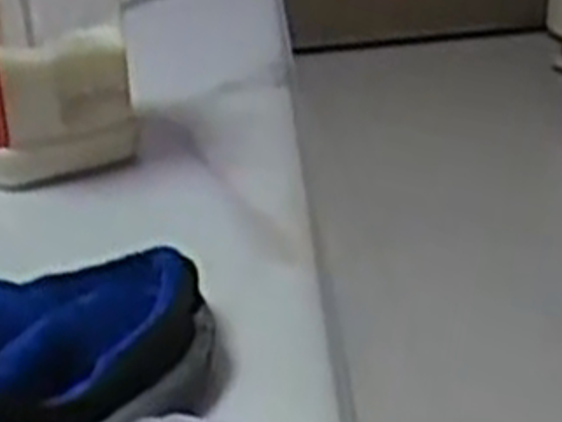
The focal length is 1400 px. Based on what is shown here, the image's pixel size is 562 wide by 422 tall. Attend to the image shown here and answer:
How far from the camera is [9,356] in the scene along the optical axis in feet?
1.748

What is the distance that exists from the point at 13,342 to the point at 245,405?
9.8 cm

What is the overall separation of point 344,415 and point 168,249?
0.107 meters

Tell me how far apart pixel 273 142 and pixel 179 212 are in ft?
0.429

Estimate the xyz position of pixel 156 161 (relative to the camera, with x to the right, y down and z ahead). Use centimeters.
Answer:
(-6.7, -2.7, 75.2)

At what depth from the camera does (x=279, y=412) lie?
1.848ft

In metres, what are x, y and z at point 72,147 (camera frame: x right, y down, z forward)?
(-0.112, -0.034, 0.747)

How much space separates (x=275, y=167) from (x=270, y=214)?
0.150 ft

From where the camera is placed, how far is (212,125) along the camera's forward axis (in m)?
0.794

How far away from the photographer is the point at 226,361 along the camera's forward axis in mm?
580

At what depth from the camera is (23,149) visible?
0.729m

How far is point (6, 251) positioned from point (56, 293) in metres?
0.123

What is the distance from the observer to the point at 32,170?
73.0 cm

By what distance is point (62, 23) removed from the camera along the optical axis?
0.757 meters

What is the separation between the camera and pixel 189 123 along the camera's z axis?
78.9 centimetres

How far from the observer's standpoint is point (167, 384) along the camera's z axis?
53.3cm

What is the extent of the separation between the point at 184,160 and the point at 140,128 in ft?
0.135

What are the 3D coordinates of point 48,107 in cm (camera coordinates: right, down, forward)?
(-12.3, -5.4, 73.2)
